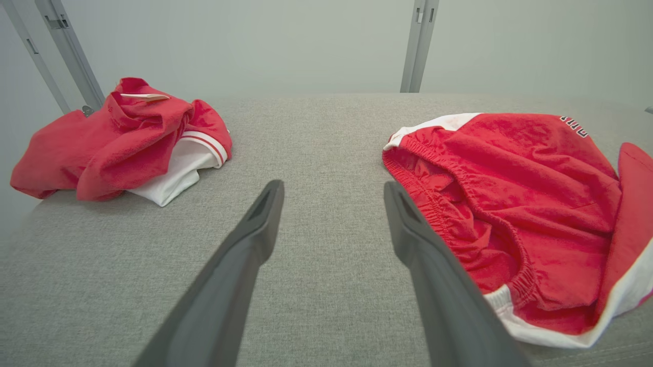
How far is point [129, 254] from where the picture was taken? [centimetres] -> 20.7 cm
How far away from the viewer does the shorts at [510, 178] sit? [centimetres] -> 25.4 cm
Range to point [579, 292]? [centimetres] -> 16.7 cm
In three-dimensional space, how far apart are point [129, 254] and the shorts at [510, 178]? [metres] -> 0.368 m
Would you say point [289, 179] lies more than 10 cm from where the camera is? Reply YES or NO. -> YES
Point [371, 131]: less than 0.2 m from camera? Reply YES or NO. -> NO
